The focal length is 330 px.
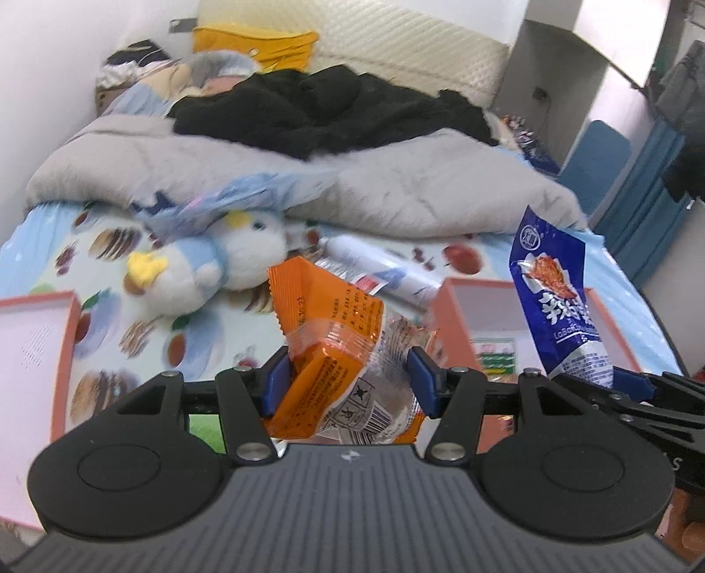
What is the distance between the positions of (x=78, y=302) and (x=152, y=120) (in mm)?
643

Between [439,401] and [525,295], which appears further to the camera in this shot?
[525,295]

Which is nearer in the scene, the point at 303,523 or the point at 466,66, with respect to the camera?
the point at 303,523

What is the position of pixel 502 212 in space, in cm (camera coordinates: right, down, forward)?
(33.5, -14.5, 67.9)

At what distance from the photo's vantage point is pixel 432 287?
0.504 metres

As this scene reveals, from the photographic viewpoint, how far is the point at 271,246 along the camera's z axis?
0.454 metres

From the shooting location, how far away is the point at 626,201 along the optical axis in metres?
1.787

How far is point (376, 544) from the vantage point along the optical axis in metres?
0.038

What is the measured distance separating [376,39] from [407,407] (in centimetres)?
188.2

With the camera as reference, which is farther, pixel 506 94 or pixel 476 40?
pixel 506 94

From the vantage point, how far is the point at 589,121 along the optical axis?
1414 millimetres

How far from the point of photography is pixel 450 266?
0.632 meters

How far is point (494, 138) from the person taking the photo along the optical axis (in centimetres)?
136.8

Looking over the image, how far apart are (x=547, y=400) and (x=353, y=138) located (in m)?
0.737

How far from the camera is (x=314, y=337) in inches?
5.03

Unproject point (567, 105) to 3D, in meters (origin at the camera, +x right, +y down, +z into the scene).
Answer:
(1.341, -1.071, 1.534)

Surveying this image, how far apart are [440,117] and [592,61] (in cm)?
146.4

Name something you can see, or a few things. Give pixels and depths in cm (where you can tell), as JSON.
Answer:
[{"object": "orange snack packet", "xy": [339, 352], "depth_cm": 11.9}, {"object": "bed", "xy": [53, 247]}]
